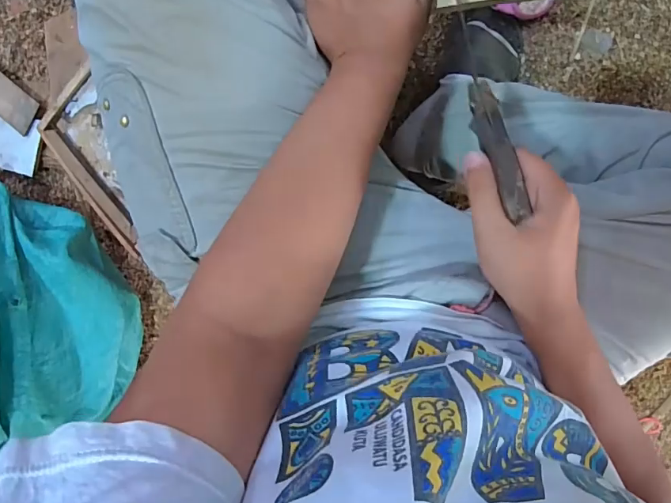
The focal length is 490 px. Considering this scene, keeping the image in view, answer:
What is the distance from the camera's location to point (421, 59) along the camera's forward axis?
63.7 centimetres

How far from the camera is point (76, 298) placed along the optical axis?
0.669 m

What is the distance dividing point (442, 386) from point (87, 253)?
0.634 m

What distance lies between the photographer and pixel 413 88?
64.3cm

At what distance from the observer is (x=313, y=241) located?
30.5 centimetres

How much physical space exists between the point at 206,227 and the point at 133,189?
0.229 feet

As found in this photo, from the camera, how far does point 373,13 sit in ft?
1.175

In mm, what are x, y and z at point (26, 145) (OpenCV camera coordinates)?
(-512, -183, 666)

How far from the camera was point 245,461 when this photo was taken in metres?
0.214

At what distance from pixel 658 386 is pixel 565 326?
0.668 meters

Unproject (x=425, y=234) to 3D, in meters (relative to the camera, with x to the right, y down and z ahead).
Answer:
(0.073, -0.014, 0.394)

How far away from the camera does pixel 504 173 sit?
12.25 inches

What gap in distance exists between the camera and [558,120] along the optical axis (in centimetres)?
48.7

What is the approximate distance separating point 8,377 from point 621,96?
0.959 metres

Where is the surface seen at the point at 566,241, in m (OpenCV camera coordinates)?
(0.158, -0.009, 0.309)

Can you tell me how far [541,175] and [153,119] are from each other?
10.98 inches

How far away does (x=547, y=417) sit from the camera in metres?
0.253
